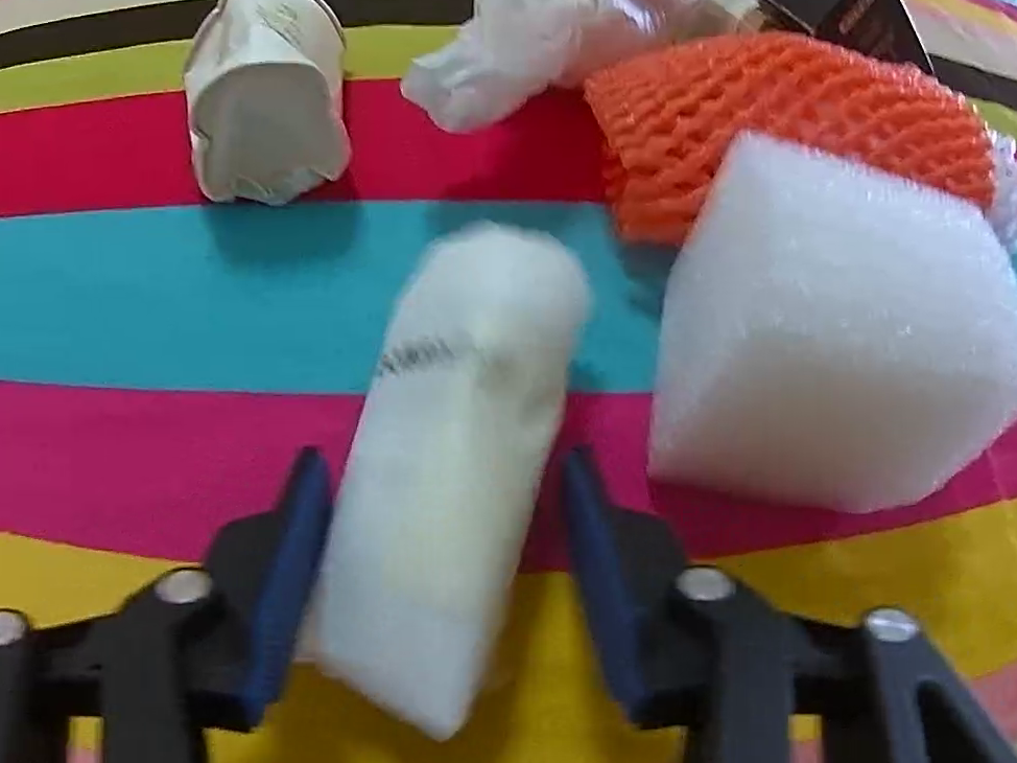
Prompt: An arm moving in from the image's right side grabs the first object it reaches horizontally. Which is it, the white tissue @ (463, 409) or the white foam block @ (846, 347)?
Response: The white foam block.

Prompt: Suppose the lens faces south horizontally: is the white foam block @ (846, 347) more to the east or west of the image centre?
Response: West.

